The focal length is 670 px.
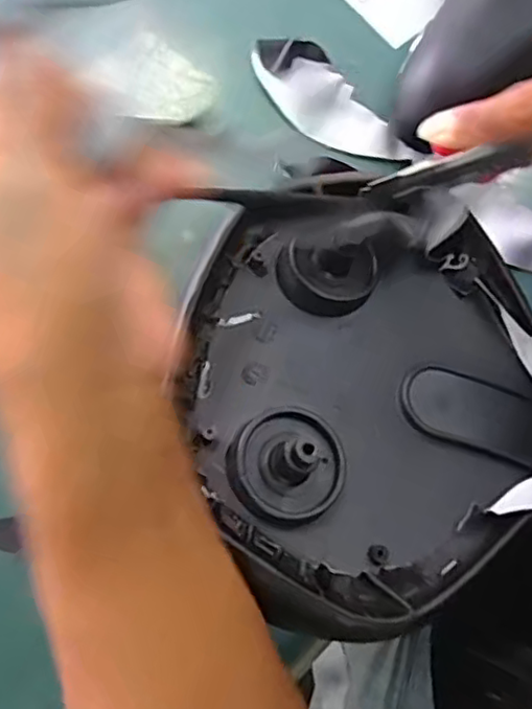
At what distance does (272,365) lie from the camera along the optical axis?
10.94 inches

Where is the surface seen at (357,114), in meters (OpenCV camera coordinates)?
(0.050, -0.133, 0.357)

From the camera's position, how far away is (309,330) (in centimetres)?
28.5

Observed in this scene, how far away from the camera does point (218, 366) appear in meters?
0.273

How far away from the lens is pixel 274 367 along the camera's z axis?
278 millimetres

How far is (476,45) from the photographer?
32.0 cm

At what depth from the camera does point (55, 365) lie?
0.532 feet

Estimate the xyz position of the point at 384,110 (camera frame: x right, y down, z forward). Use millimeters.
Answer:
(64, -136, 359)

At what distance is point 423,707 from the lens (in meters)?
0.409

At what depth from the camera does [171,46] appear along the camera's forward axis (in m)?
0.362

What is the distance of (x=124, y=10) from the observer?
362 millimetres

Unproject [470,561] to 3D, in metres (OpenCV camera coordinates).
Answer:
(0.070, 0.069, 0.241)
